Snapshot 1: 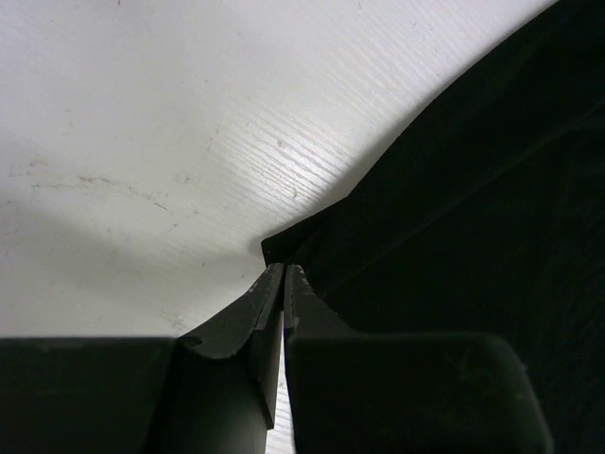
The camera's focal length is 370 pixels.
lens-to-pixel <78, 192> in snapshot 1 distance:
149 millimetres
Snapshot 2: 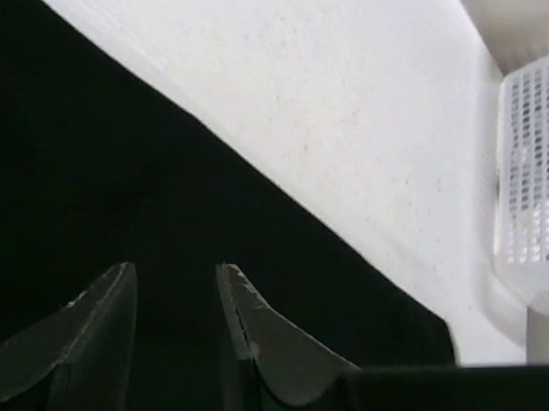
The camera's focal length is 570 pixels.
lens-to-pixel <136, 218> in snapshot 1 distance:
158 millimetres
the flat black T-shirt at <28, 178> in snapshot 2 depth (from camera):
212 millimetres
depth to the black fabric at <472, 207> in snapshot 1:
220 millimetres
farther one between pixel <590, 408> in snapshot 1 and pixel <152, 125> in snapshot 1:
pixel <590, 408> in snapshot 1
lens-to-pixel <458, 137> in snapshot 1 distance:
207 millimetres
